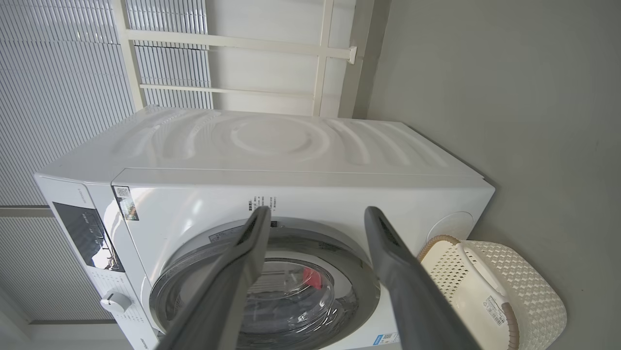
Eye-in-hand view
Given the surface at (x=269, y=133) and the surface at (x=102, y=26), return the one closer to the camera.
Depth-wise, of the surface at (x=269, y=133) and the surface at (x=102, y=26), the nearer is the surface at (x=269, y=133).

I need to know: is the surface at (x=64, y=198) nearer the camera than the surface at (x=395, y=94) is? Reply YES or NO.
YES

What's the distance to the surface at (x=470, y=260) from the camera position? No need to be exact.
The camera's distance to the surface at (x=470, y=260) comes out to 15 in.

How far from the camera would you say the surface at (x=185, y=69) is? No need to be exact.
The surface at (x=185, y=69) sits 46 in from the camera.

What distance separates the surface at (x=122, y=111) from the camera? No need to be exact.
From the viewpoint of this photo, the surface at (x=122, y=111) is 48 in away.

